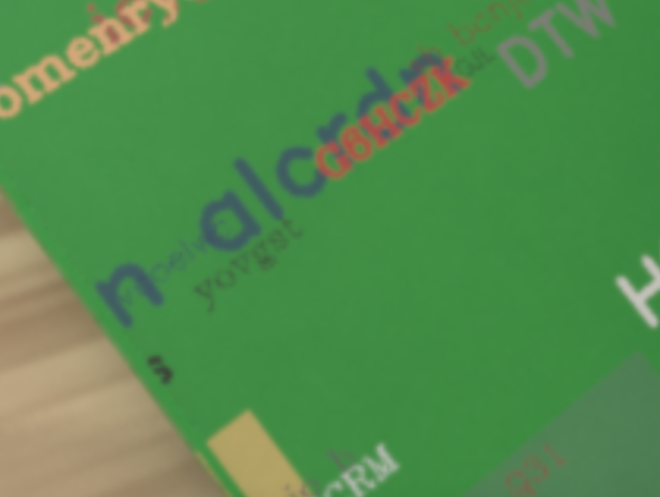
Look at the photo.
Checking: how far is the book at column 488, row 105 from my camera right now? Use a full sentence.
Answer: The distance between the lens and the book at column 488, row 105 is 5.2 inches.
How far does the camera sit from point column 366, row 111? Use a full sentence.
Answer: Point column 366, row 111 lies at roughly 5.1 inches from the camera.
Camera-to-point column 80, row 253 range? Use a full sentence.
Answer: Point column 80, row 253 has a depth from the camera of 4.9 inches.
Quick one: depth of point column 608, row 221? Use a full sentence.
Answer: Point column 608, row 221 appears at a camera distance of 5.1 inches.
